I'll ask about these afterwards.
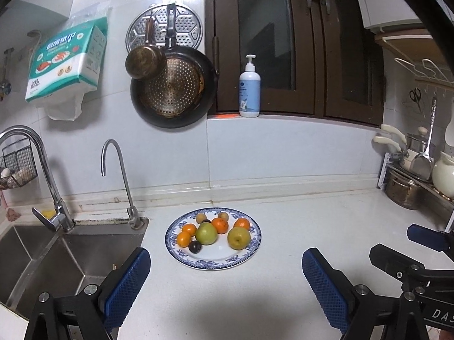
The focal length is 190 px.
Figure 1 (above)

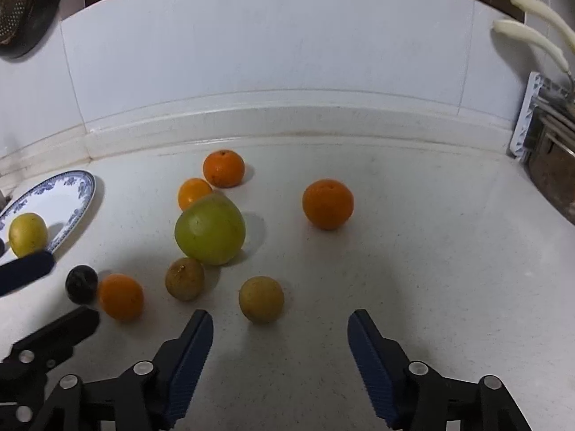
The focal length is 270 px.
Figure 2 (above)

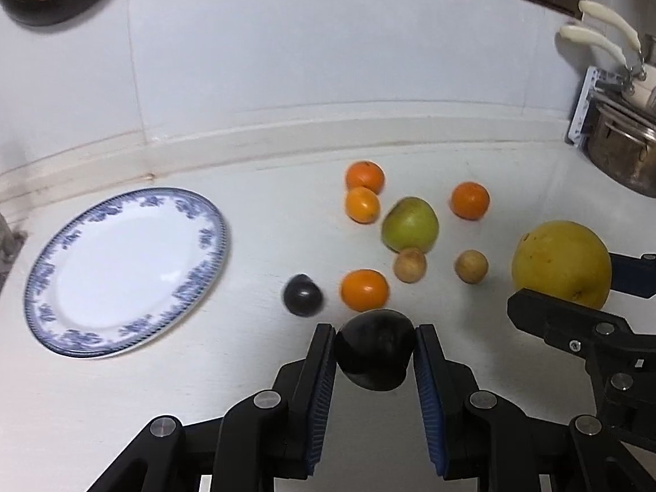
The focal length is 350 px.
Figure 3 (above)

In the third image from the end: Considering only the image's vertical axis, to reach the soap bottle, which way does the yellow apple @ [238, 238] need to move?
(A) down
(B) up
(B)
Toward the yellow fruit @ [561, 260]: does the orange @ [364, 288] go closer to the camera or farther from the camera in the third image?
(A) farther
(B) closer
(B)
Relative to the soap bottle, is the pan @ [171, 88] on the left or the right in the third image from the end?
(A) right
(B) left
(B)
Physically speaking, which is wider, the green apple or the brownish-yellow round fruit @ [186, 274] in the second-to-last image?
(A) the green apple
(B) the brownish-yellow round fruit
(A)
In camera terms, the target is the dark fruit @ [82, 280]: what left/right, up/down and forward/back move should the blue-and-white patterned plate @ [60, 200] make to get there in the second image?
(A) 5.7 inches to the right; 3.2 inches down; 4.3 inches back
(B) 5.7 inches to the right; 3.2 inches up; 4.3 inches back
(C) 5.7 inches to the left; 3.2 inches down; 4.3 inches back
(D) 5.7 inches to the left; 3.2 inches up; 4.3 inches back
(A)
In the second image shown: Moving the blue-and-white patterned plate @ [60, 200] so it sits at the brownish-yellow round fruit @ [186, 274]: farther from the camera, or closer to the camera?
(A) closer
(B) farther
(A)
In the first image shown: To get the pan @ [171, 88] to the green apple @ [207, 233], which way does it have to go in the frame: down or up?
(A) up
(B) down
(B)
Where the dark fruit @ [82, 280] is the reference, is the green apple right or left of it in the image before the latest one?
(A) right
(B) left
(A)
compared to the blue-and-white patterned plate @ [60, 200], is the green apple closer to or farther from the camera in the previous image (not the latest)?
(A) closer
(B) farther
(A)
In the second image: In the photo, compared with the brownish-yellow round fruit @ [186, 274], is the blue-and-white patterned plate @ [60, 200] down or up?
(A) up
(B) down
(A)
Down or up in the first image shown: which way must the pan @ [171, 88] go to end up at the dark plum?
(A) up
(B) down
(B)
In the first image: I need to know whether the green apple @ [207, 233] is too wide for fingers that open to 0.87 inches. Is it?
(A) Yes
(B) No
(A)
